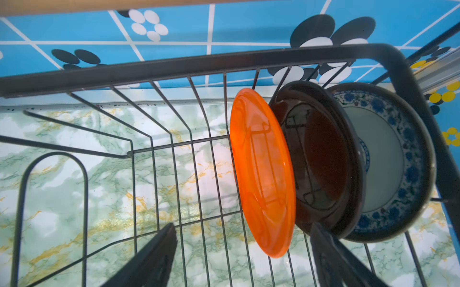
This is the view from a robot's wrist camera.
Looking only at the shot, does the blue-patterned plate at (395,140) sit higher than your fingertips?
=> Yes
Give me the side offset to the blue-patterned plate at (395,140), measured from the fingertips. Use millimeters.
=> Right 131 millimeters
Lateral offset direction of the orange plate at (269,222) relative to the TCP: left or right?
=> Right
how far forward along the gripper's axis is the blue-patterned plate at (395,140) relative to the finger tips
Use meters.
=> 0.060 meters
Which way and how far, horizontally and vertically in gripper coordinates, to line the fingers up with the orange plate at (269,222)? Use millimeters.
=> Right 27 millimeters; down 43 millimeters
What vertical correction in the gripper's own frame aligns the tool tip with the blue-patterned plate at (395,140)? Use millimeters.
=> Up 27 millimeters
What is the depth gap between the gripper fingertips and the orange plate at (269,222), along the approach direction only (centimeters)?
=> 4.0 centimeters
